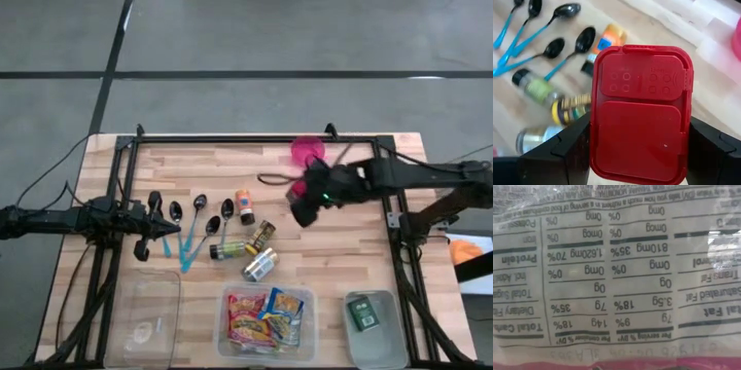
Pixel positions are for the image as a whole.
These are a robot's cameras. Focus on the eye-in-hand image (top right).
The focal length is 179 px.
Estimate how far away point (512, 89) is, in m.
0.405
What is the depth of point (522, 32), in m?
0.434
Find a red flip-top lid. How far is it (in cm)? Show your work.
Location: (639, 113)
Edge pixels: (591, 111), (689, 118)
Size in pixels = √((689 - 591)² + (118 - 111)²) = 98 px
Actual size ≈ 4.6 cm
Depth = focal length × actual size / size in pixels = 179 × 4.6 / 98 = 8.4 cm
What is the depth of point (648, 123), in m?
0.081
